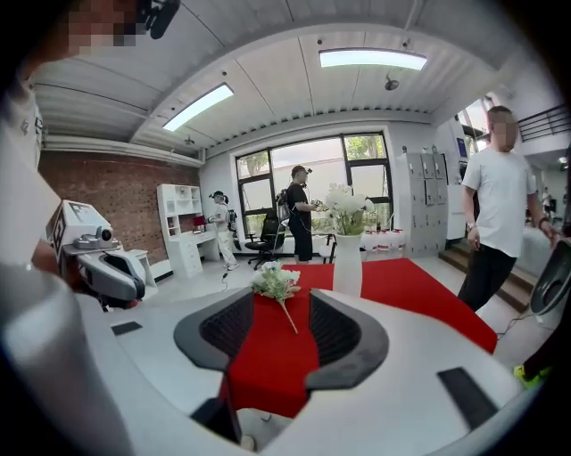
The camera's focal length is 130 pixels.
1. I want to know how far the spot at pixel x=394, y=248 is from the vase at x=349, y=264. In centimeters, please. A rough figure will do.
266 centimeters
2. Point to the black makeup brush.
Not visible
